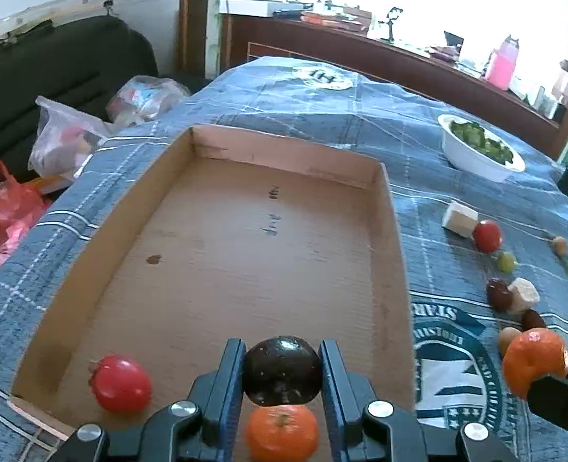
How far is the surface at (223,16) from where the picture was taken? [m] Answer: 1.014
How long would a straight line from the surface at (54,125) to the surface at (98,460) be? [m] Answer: 0.890
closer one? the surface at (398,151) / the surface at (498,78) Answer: surface at (398,151)
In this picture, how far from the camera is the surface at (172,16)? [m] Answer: 1.174
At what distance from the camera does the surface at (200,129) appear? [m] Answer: 0.315
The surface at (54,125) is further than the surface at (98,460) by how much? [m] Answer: 0.604
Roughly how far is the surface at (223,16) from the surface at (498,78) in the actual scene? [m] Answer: 0.964
